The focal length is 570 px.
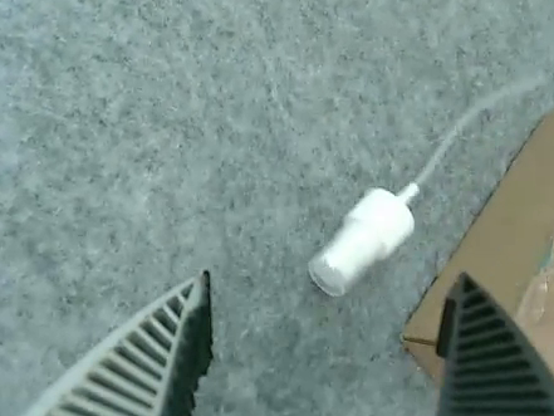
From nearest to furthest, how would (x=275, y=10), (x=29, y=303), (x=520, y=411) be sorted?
1. (x=520, y=411)
2. (x=29, y=303)
3. (x=275, y=10)

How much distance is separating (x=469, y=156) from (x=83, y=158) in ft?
0.56

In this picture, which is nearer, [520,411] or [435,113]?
[520,411]

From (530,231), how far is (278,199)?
10.4cm

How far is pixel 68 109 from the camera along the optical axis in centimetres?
18.1

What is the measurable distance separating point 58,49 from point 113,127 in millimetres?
29

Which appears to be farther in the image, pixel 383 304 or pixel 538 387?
pixel 383 304

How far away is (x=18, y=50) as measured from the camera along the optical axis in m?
0.18

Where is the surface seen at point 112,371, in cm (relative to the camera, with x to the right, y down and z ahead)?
(-2.9, 2.9, 9.9)

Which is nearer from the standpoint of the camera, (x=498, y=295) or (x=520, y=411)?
(x=520, y=411)

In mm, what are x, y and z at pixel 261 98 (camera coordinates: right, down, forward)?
(-6, -41, 212)

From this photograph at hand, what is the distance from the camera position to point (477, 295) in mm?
120

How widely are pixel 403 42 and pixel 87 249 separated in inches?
6.35

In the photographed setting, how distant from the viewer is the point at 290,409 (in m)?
0.20

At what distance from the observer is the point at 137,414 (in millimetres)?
91

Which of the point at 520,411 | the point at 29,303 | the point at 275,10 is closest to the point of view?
the point at 520,411

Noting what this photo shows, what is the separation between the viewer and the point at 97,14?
188mm

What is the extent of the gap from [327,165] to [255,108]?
1.41 inches

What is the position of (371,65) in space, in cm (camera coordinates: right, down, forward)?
(3.9, -5.9, 24.0)

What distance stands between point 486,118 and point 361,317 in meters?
0.12

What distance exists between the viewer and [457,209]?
10.02 inches

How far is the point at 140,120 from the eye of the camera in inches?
7.43

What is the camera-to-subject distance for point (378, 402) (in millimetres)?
218
